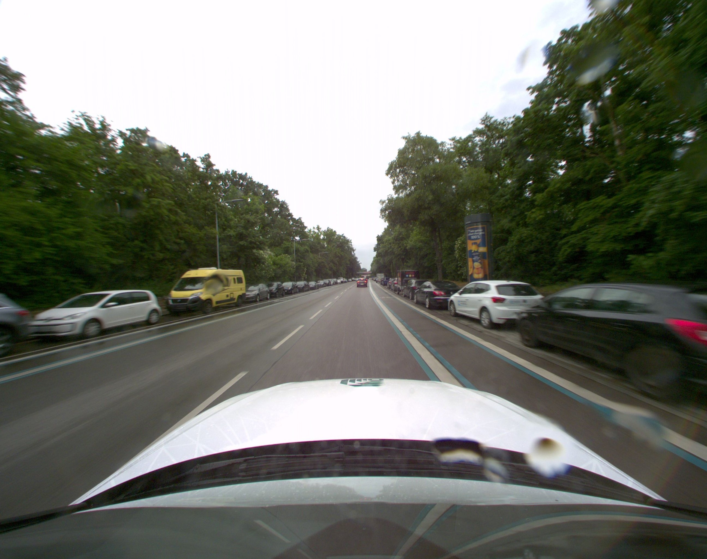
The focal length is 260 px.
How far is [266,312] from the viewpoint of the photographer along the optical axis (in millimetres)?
13358

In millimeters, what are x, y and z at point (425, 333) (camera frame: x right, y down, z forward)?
(1872, 1509, 7338)

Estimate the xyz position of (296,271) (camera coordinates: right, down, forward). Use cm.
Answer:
(-1056, -105, 4478)

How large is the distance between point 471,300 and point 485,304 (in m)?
0.73

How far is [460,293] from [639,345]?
6.27m

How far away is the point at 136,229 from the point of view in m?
15.0

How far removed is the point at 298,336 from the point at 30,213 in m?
11.6

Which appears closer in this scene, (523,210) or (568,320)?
(568,320)

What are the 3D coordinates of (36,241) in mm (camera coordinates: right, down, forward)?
(-13317, -1491, 10933)

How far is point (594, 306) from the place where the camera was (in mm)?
4382

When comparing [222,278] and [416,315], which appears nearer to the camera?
[416,315]

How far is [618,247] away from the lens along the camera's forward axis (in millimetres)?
11425

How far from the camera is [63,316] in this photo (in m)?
8.16

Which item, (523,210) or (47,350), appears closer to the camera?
(47,350)

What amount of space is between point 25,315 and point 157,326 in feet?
11.1

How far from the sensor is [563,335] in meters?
4.79

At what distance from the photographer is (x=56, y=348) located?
22.8 ft

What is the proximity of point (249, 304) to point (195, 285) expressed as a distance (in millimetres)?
3584

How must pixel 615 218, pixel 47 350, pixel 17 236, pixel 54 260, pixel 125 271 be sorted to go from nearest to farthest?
pixel 47 350 < pixel 17 236 < pixel 54 260 < pixel 615 218 < pixel 125 271

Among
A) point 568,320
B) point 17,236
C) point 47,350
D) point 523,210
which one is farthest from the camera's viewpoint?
point 523,210

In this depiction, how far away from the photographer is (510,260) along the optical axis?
64.3 ft

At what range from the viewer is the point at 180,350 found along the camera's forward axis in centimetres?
609

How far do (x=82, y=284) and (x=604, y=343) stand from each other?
17883mm
